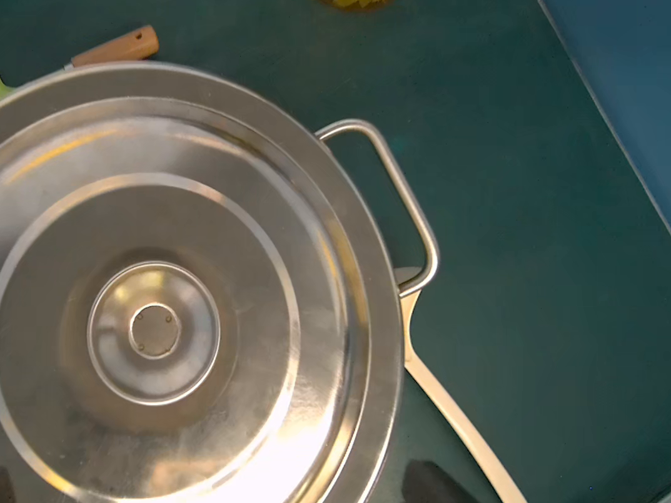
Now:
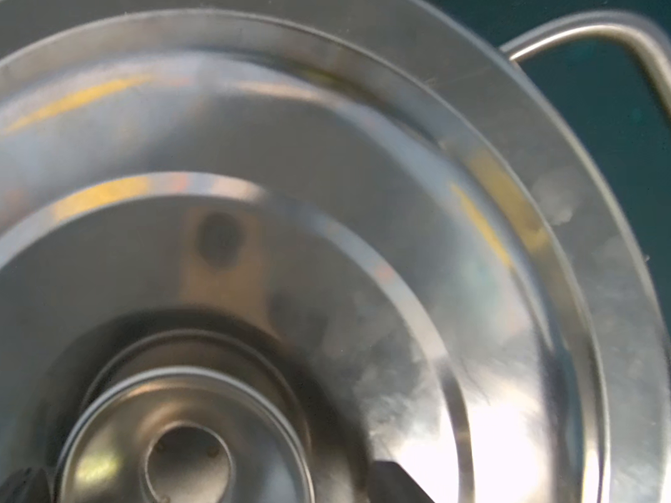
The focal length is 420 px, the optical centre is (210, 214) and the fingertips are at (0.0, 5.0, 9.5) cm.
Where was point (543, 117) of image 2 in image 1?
[334, 167]
